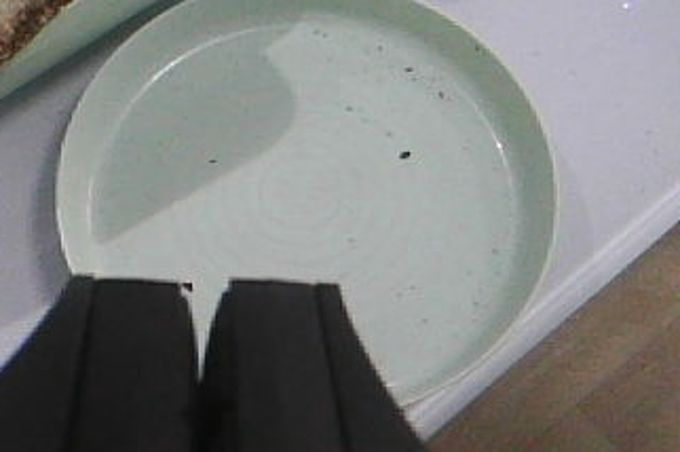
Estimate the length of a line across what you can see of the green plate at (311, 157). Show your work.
Physical span ≈ 18.5 cm
Opposite edges: (84, 89), (552, 247)
Span in pixels = √((552 - 84)² + (247 - 89)²) = 494 px
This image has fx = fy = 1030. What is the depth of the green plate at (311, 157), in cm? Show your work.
Distance = focal length × physical span / span in pixels = 1030 × 18.5 / 494 = 38.6 cm
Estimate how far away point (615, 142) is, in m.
0.41
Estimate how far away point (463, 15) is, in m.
0.44
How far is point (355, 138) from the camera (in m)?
0.41
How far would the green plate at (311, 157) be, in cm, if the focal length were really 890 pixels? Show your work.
Distance = focal length × physical span / span in pixels = 890 × 18.5 / 494 = 33.3 cm
